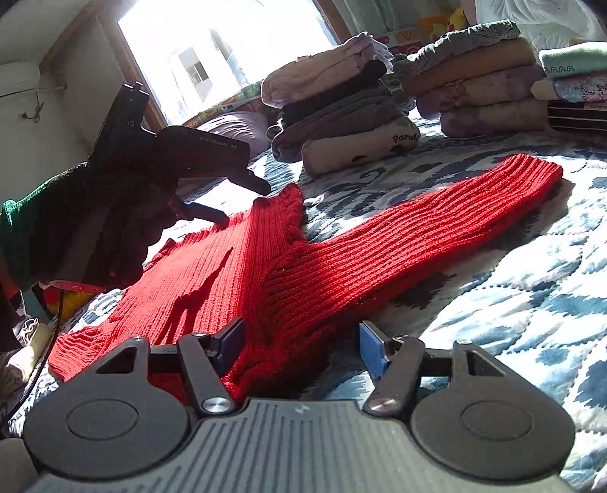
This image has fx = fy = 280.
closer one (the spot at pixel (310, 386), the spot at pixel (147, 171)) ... spot at pixel (310, 386)
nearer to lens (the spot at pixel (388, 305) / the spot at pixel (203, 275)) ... spot at pixel (388, 305)
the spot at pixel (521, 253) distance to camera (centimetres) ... 13.4
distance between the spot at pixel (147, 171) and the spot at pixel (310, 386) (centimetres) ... 19.6
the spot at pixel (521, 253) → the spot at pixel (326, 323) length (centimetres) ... 12.8
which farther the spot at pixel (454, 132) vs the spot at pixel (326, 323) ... spot at pixel (454, 132)
